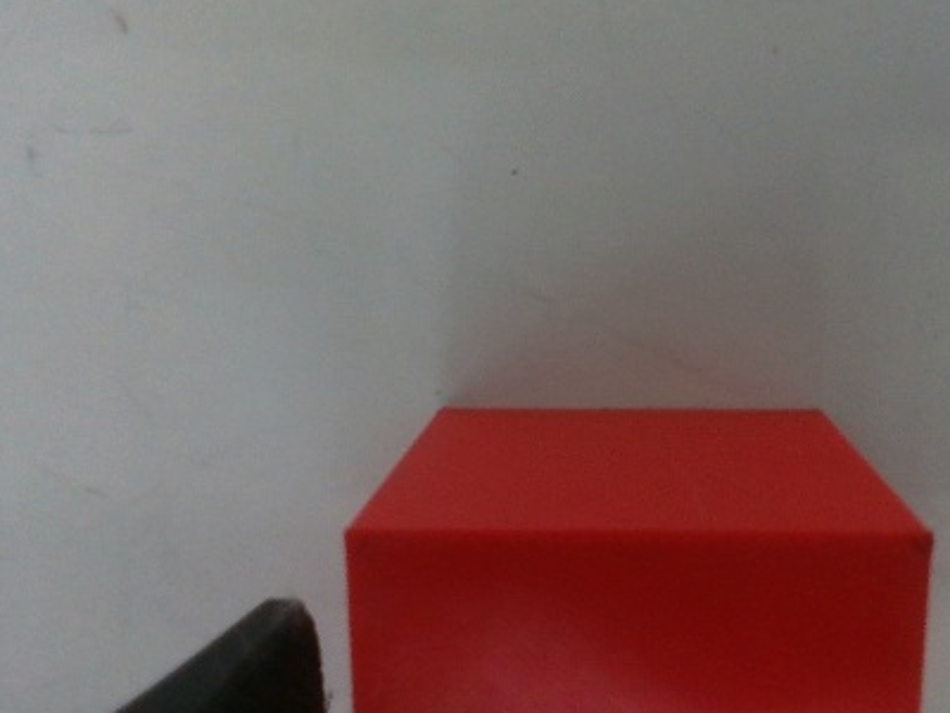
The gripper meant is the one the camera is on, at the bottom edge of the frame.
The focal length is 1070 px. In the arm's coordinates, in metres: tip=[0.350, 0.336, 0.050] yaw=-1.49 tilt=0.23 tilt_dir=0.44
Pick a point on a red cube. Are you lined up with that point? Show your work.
Red cube: pixel (640, 623)
Where the gripper would land: (644, 681)
Gap right in the image ≈ 0.000 m
Gap up in the image ≈ 0.014 m
Image right, in the arm's axes = (cos(yaw), sin(yaw)) = (cos(-1.49), sin(-1.49)) = (0.081, -0.997)
Image up, in the arm's axes = (-sin(yaw), cos(yaw)) = (0.997, 0.081)
Move = gap right * image right + gap up * image up = 0.000 * (0.081, -0.997) + 0.014 * (0.997, 0.081) = (0.014, 0.001) m
Target = tip + move = (0.350, 0.336) + (0.014, 0.001) = (0.364, 0.337) m
Length of the move = sqrt(0.014^2 + 0.001^2) = 0.014 m
Lined up (within 0.02 m)? 0.014 < 0.02, so yes
